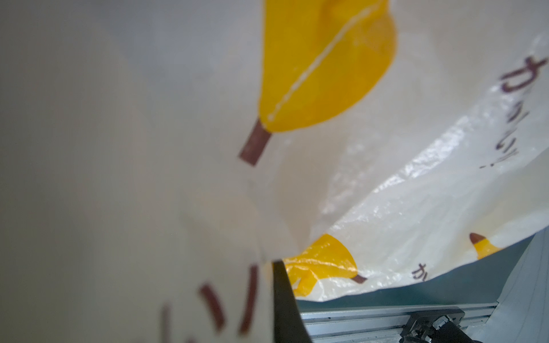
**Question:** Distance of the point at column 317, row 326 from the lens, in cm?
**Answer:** 27.3 cm.

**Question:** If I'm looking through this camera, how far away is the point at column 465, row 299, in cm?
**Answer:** 44.3 cm.

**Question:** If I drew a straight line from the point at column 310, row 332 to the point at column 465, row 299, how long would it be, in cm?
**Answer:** 43.4 cm.

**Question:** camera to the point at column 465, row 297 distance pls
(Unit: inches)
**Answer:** 17.4 in.

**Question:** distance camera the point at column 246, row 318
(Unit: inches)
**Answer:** 3.2 in.

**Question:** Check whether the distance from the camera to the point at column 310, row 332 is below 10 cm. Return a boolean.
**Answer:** False

